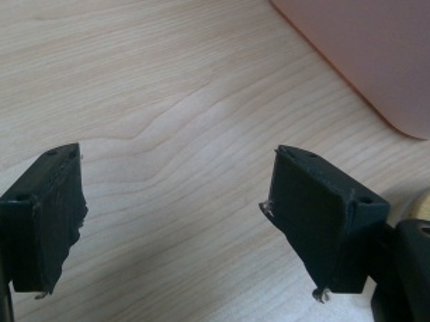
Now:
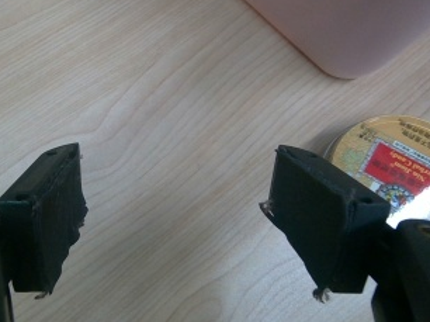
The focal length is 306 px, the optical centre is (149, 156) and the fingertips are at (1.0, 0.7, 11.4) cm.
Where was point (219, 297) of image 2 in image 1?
out of view
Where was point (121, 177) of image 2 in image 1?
[154, 196]
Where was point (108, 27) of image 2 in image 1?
[165, 39]
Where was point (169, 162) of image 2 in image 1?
[213, 189]
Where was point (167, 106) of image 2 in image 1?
[218, 128]
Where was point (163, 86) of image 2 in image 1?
[216, 107]
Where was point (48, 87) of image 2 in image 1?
[89, 84]
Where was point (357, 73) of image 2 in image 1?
[428, 135]
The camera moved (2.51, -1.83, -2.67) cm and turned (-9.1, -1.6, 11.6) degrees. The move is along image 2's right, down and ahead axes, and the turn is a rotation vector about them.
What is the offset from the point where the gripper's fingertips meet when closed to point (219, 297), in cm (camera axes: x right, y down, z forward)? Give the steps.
In image 1: out of view, so can't triangulate
Depth ≈ 15.9 cm
Right of the camera = (x - centre x) · depth / focal length = (219 - 149) · 15.9 / 306 = 3.6 cm
Down from the camera = (y - centre y) · depth / focal length = (297 - 156) · 15.9 / 306 = 7.3 cm
From the fingertips = (right, down, depth) - fingertips = (3.6, 7.3, 15.9) - (1.0, 0.7, 11.4) = (2.6, 6.6, 4.5) cm
Between the fingers? no
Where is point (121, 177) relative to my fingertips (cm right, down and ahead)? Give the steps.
In image 1: (154, 196)
Lens distortion: small
With the camera's turn undone = (154, 196) rotated by (9.1, 1.6, -11.6) degrees = (165, 145)
Shift in x = 165 - 121 = 44 px
Pixels from centre = 165 - 149 = 16 px
Depth = (focal length · move right - pixels from centre · move ahead) / shift = (306 · 2.51 - 16 · (-2.67)) / 44 = (768.06 - (-42.72)) / 44 = 810.78 / 44 = 18.4 cm
Right of the camera = (x - centre x) · depth / focal length = (121 - 149) · 18.4 / 306 = -1.7 cm
Down from the camera = (y - centre y) · depth / focal length = (177 - 156) · 18.4 / 306 = 1.3 cm
From the fingertips = (right, down, depth) - fingertips = (-1.7, 1.3, 18.4) - (1.0, 0.7, 11.4) = (-2.7, 0.6, 7.0) cm
Between the fingers? no
